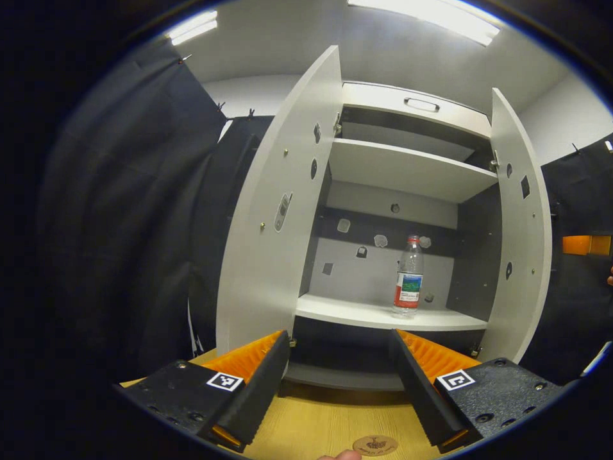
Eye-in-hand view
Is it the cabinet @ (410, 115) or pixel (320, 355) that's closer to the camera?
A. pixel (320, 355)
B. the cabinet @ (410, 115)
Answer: B
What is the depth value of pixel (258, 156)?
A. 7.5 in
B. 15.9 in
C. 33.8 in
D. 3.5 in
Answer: A
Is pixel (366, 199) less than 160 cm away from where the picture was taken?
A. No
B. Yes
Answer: B
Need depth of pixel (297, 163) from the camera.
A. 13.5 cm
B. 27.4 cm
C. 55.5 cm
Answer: B
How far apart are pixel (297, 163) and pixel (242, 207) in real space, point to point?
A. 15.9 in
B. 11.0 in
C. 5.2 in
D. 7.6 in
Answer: C
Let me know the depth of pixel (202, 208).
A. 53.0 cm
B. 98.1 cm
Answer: B
